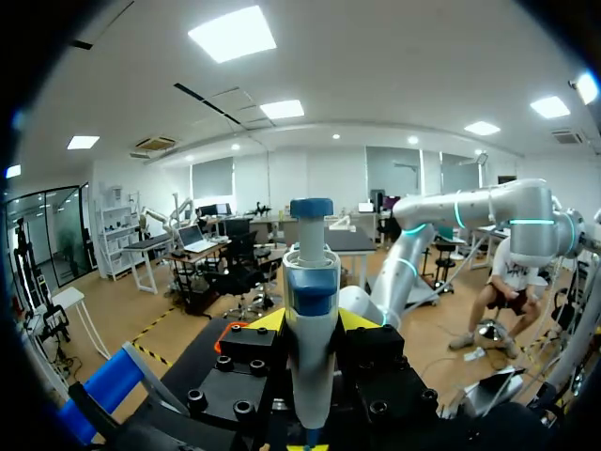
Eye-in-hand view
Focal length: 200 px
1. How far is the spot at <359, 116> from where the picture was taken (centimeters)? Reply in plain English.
Relative to the camera, the spot at <359, 116> sits at a depth of 304.1 cm.
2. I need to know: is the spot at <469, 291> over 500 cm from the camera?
Nope
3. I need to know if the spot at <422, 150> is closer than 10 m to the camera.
Yep
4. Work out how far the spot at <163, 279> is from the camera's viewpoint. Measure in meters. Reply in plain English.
The spot at <163, 279> has a depth from the camera of 2.831 m.
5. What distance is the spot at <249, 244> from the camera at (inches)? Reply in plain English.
In camera coordinates, the spot at <249, 244> has a depth of 84.9 in.
